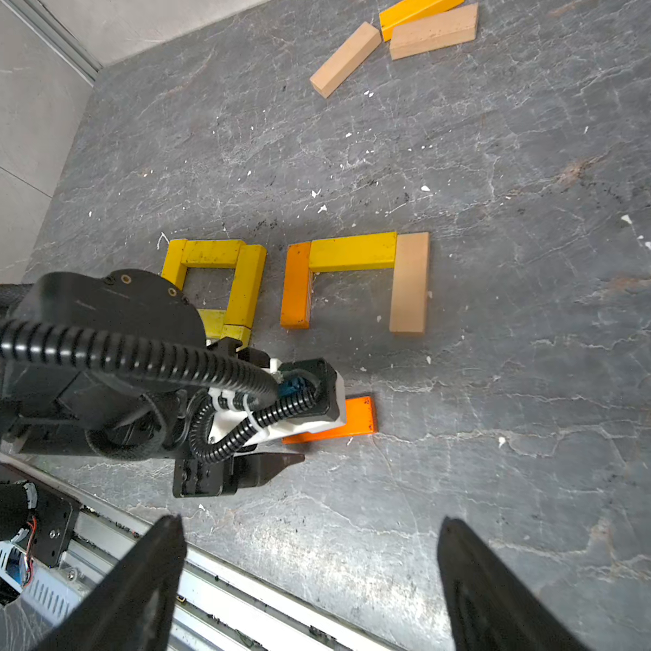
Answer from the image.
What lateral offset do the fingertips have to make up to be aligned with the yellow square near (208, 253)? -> Left 5.3 in
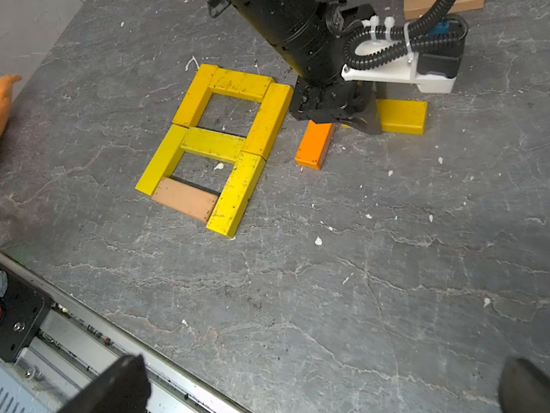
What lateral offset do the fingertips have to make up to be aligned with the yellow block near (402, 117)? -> Right 2.9 in
